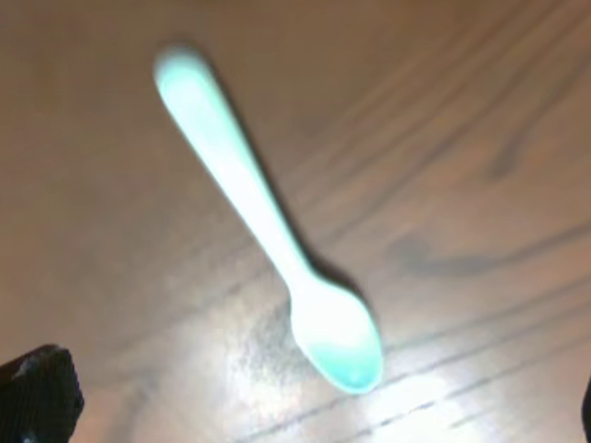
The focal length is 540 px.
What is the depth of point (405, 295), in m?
0.23
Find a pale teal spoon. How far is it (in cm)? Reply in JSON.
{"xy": [334, 328], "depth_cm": 23.2}
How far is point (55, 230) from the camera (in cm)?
22.6
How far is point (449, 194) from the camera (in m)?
0.23
